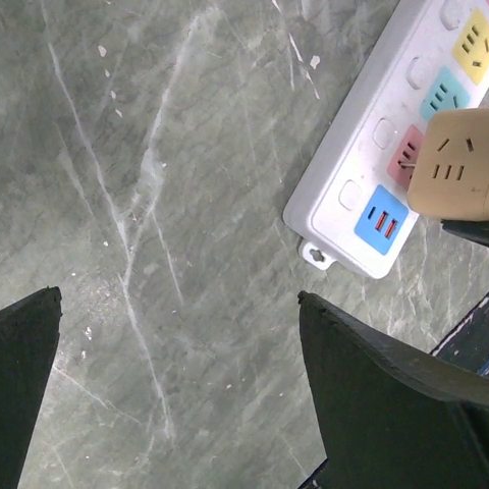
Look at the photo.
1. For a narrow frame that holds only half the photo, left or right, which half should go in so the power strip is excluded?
Left
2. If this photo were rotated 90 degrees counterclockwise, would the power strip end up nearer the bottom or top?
Top
